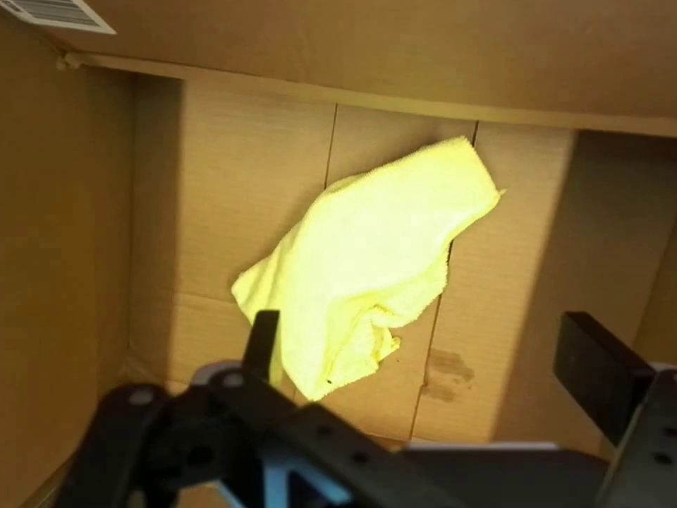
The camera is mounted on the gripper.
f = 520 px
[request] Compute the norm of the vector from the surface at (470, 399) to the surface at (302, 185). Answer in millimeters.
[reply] Roughly 253mm.
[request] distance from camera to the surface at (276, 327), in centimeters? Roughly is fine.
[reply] Roughly 14cm.
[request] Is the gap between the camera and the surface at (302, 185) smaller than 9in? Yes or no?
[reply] No.
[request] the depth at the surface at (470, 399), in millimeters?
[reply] Roughly 487mm.
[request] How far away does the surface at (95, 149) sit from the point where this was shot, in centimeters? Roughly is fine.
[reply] Roughly 37cm.
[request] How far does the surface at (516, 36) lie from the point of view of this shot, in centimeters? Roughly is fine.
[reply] Roughly 21cm.
